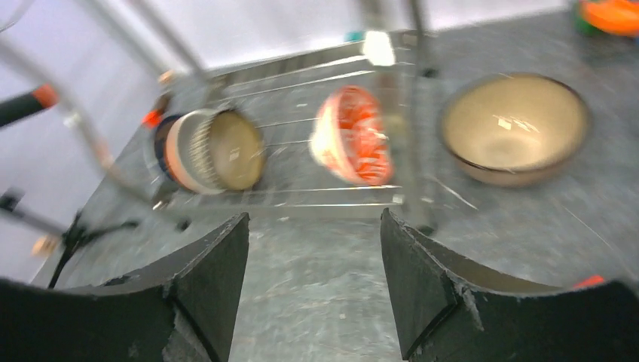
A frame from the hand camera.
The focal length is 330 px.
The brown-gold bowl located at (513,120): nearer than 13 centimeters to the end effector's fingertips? no
